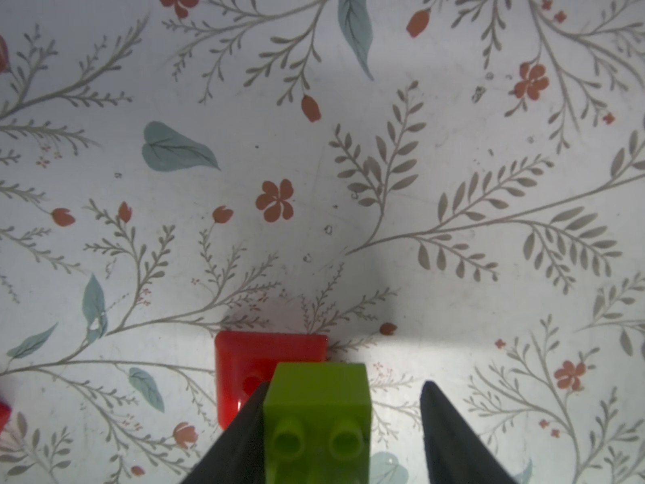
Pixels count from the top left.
viewer distance to the spot at (626,245) (cm): 10.0
viewer distance to the spot at (458,59) (cm): 10.0
viewer distance to the spot at (272,157) (cm): 11.3
viewer distance to the spot at (580,425) (cm): 11.0
viewer distance to the spot at (229,268) (cm): 12.0
viewer distance to the spot at (50,295) (cm): 13.1
camera-to-spot at (475,384) distance (cm): 11.3
the spot at (50,295) ↔ the spot at (580,425) distance (cm): 24.1
